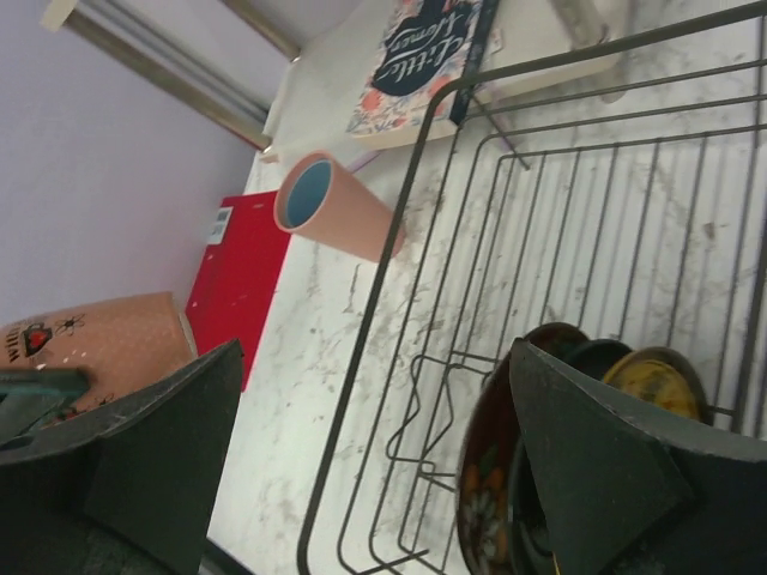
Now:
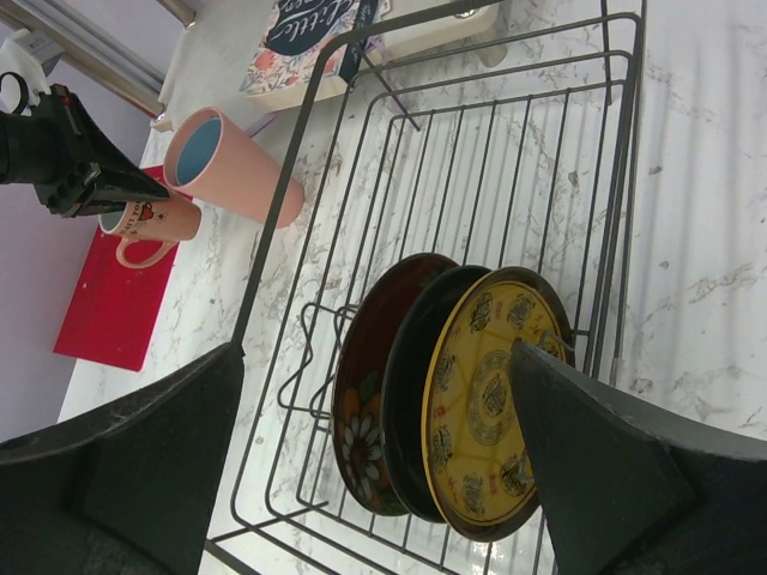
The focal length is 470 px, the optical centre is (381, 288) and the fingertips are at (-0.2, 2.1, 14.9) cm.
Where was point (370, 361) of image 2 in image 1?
[492, 436]
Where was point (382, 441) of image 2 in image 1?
[504, 518]
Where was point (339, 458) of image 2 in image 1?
[461, 536]
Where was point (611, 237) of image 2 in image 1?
[757, 301]
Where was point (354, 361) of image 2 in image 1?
[478, 440]
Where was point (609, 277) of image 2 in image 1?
[751, 345]
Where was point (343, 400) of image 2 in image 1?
[465, 478]
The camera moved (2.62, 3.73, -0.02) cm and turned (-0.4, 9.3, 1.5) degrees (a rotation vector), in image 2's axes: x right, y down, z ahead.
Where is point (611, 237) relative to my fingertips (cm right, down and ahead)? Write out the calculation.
Same point in image 1: (757, 301)
Lens distortion: small
Without the rotation = (757, 301) rotated by (0.4, -9.3, -1.5) degrees = (646, 289)
Disparity in y = 289 - 237 = 52 px
Pixels from centre = 289 - 288 = 1 px
Depth = (focal length × move down - pixels from centre × move ahead) / disparity = (470 × 3.73 - 1 × (-0.02)) / 52 = (1753.1 - (-0.02)) / 52 = 1753.12 / 52 = 33.7 cm
Right of the camera ≈ 16.7 cm
Down from the camera ≈ -3.7 cm
Offset = (right, down, depth) - fingertips = (16.7, -3.7, 33.7) - (-0.2, 2.1, 14.9) = (16.9, -5.8, 18.8) cm
Between the fingers? no
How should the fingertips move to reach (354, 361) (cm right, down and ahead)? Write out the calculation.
Same point in image 1: (478, 440)
Lens distortion: small
Without the rotation = (478, 440) rotated by (0.4, -9.3, -1.5) degrees = (404, 432)
Disparity in y = 432 - 361 = 71 px
Pixels from centre = 432 - 288 = 144 px
Depth = (focal length × move down - pixels from centre × move ahead) / disparity = (470 × 3.73 - 144 × (-0.02)) / 71 = (1753.1 - (-2.88)) / 71 = 1755.98 / 71 = 24.7 cm
Right of the camera = (x - centre x) × depth / focal length = (354 - 381) × 24.7 / 470 = -1.4 cm
Down from the camera = (y - centre y) × depth / focal length = (361 - 288) × 24.7 / 470 = 3.8 cm
Offset = (right, down, depth) - fingertips = (-1.4, 3.8, 24.7) - (-0.2, 2.1, 14.9) = (-1.2, 1.7, 9.8) cm
Between the fingers? no
